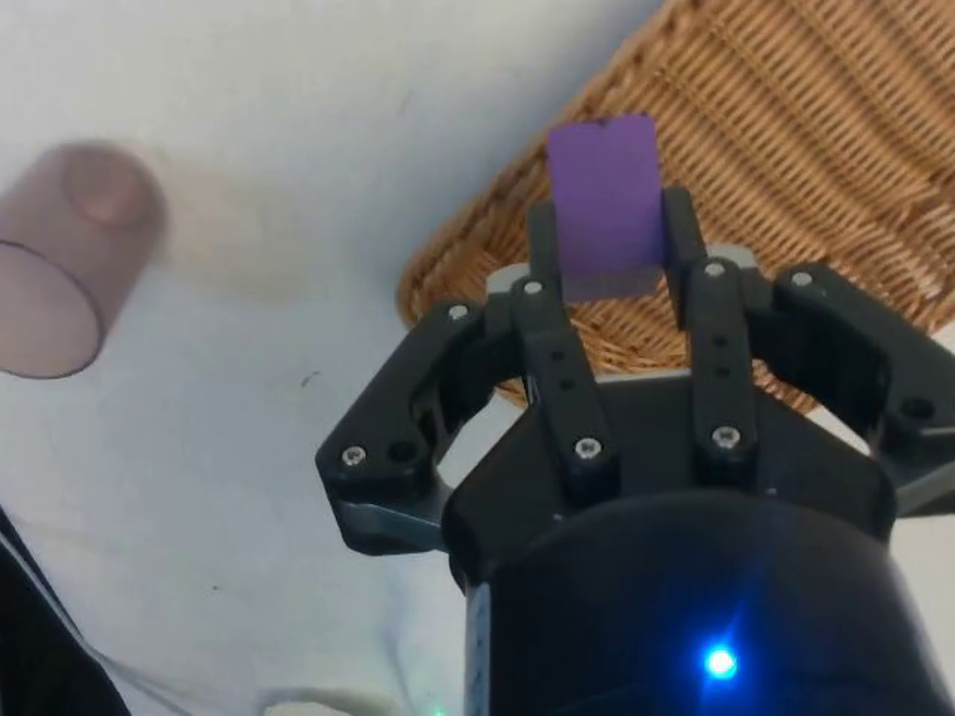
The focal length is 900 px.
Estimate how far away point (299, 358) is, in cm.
49.7
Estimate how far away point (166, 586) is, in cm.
64.0
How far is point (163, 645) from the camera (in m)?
0.688
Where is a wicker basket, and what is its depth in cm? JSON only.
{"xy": [803, 112], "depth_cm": 38.0}
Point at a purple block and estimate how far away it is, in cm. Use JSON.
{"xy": [605, 172], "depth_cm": 21.6}
